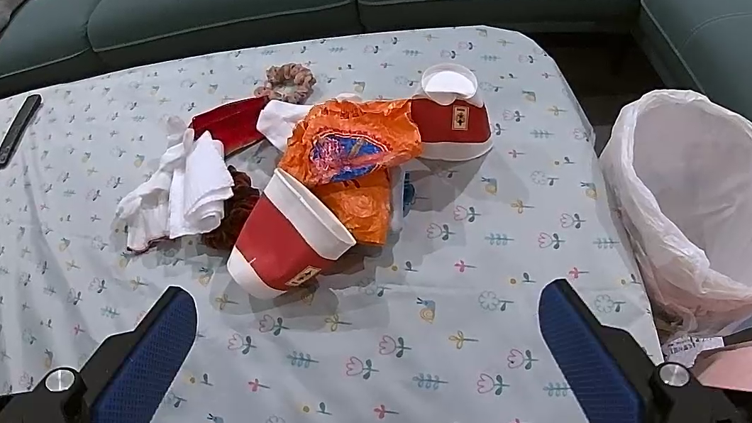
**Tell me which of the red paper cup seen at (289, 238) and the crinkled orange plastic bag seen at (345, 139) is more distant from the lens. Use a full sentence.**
Between the crinkled orange plastic bag seen at (345, 139) and the red paper cup seen at (289, 238), the one that lies farther from the camera is the crinkled orange plastic bag.

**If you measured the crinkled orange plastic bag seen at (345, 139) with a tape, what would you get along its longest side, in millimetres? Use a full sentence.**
The maximum extent of the crinkled orange plastic bag seen at (345, 139) is roughly 121 mm.

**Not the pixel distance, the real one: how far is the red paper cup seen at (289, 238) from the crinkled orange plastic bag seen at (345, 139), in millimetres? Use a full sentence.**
The distance of the red paper cup seen at (289, 238) from the crinkled orange plastic bag seen at (345, 139) is about 103 mm.

